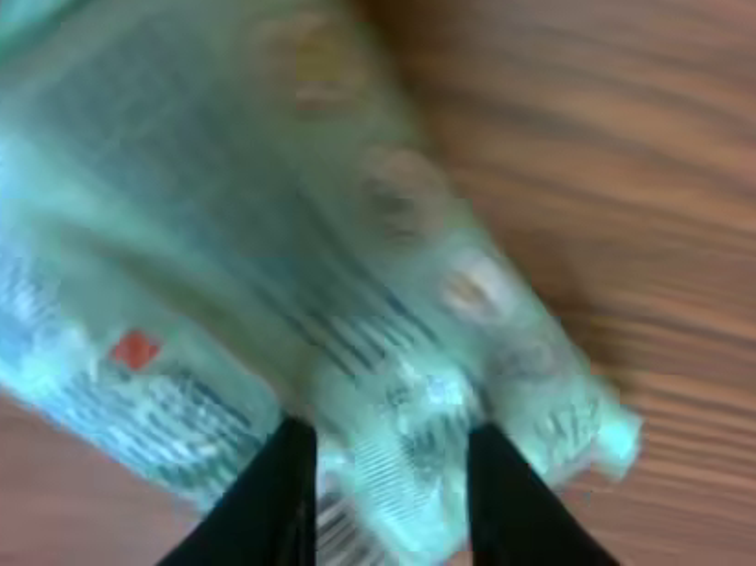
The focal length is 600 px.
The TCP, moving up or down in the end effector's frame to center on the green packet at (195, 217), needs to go 1.5 inches up.
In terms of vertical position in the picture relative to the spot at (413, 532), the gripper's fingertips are further up.
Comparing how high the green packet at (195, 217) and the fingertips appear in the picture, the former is higher.
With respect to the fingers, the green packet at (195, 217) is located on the left.
